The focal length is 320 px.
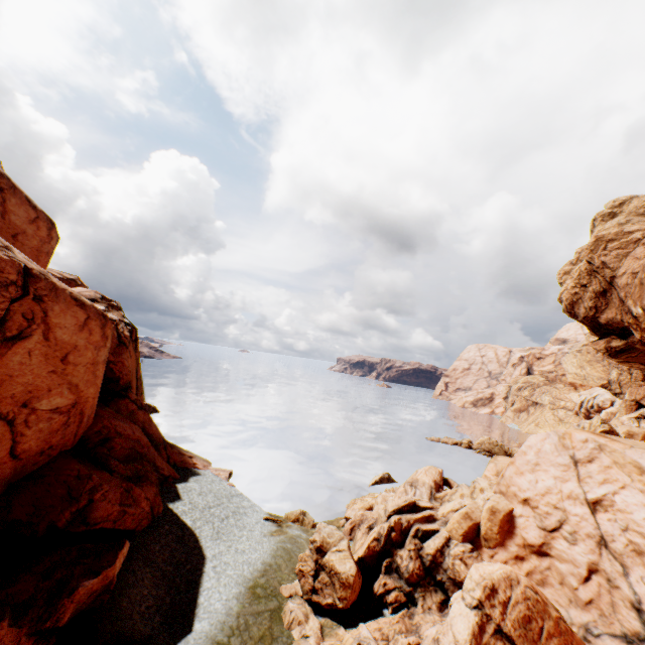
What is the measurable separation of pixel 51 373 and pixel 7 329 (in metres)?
3.23

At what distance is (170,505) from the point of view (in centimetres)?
2023

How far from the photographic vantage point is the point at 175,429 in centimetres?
4319

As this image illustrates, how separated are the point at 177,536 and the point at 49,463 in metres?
8.00

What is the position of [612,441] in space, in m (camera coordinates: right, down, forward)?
(12.42, 5.12, 13.82)

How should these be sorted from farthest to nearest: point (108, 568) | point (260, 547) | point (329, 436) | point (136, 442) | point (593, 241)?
1. point (329, 436)
2. point (593, 241)
3. point (136, 442)
4. point (260, 547)
5. point (108, 568)

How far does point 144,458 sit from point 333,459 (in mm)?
24568

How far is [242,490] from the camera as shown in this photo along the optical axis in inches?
1120

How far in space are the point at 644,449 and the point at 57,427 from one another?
28.0 m

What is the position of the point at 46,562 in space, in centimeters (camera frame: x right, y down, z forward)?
(-981, 855, 1148)

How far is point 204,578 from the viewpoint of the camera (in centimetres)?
1555

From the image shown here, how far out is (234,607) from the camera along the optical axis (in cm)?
1436

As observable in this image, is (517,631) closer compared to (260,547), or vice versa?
(517,631)

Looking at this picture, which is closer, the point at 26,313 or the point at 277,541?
the point at 26,313

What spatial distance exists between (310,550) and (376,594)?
370 cm

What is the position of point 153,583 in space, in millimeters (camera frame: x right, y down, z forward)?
(-7402, 11423, 14141)

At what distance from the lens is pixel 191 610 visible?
45.3ft

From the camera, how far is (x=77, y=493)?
15.8 metres

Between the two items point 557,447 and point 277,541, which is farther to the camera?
point 277,541

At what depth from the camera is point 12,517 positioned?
14.3 meters

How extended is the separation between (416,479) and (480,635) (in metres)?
12.0

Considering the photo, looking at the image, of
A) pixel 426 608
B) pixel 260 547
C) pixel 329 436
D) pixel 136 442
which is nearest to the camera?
pixel 426 608

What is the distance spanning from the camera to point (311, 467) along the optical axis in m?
36.5
